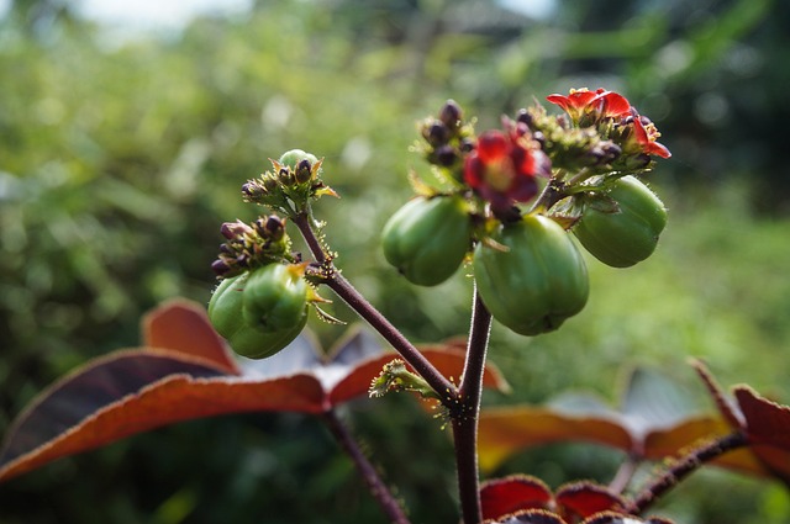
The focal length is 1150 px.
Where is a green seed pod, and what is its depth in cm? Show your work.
Pixel: (532, 276)
Edges: (510, 225), (553, 329)
Size in the image = sqrt((553 - 510)^2 + (329 - 225)^2) = 113 px
Physical size: about 1.2 cm
Distance from the camera = focal length * physical size / size in the image = 1150 * 1.2 / 113 = 12.2 cm
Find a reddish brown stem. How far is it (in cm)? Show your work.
Pixel: (378, 318)
Edges: (294, 220), (454, 405)
Size in the image = sqrt((454 - 294)^2 + (405 - 220)^2) = 245 px
Physical size: about 2.7 cm
Distance from the camera = focal length * physical size / size in the image = 1150 * 2.7 / 245 = 12.7 cm
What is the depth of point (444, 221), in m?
0.118
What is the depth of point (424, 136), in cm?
12.1
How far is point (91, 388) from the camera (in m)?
0.171
